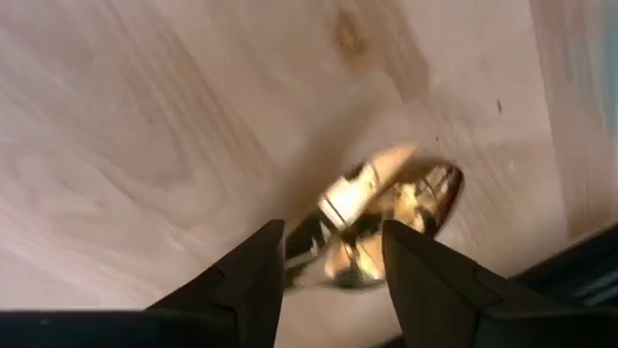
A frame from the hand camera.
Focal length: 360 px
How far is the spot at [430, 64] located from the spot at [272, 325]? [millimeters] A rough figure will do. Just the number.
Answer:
90
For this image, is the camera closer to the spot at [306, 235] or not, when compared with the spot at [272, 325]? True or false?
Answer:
false
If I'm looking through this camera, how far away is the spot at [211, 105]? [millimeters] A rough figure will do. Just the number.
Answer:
107
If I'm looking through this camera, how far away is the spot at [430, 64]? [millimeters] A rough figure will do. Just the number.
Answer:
114
